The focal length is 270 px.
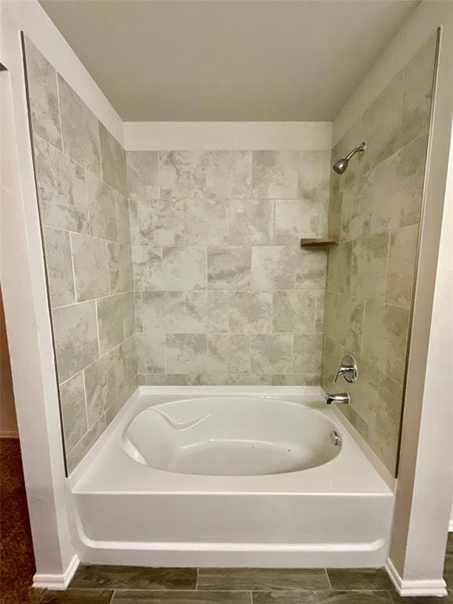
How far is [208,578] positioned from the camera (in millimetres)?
1073

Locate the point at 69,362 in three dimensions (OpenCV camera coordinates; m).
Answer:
(-0.62, 0.24, 1.06)

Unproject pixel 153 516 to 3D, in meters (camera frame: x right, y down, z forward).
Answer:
(-0.30, 0.87, 1.09)

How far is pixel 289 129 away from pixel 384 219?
3.00ft

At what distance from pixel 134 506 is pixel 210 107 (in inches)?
77.1

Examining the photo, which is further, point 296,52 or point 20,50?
point 296,52

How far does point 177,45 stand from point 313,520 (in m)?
1.96

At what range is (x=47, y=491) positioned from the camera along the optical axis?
3.23 feet

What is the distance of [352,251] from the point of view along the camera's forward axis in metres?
1.40

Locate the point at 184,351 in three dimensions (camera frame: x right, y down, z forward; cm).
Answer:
(-29, 34, 184)

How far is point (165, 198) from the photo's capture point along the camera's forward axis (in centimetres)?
171

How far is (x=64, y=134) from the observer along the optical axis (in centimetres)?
105

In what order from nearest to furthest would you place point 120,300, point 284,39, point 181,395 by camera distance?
1. point 284,39
2. point 120,300
3. point 181,395

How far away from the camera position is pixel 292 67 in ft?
3.82

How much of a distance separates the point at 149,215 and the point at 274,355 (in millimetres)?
1251

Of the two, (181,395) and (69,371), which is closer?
(69,371)

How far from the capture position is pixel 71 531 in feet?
3.55

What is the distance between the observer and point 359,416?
1.33 metres

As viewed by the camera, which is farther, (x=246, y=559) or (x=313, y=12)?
(x=246, y=559)

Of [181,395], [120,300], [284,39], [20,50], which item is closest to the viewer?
[20,50]

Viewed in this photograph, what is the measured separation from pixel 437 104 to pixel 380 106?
38cm

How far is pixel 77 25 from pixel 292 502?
6.48 feet

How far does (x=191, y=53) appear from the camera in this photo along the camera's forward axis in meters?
1.09
